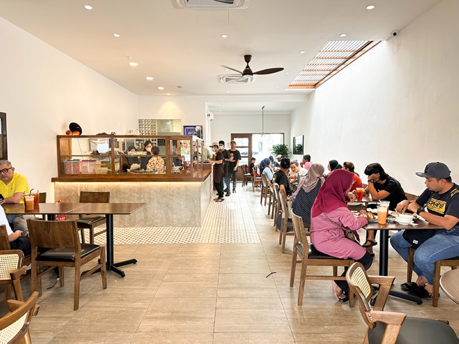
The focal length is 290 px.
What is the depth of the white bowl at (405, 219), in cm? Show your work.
Opposite edges: (395, 219), (413, 221)
Real span ≈ 16.9 cm
Apparent span = √((413 - 395)² + (221 - 219)²) = 18 px
Distance from the camera = focal length × real span / apparent span = 290 × 16.9 / 18 = 272.3 cm
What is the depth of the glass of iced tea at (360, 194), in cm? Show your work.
Opposite edges: (359, 187), (359, 201)
Real span ≈ 18.1 cm
Apparent span = 201 - 187 = 14 px
Distance from the camera = focal length × real span / apparent span = 290 × 18.1 / 14 = 374.9 cm
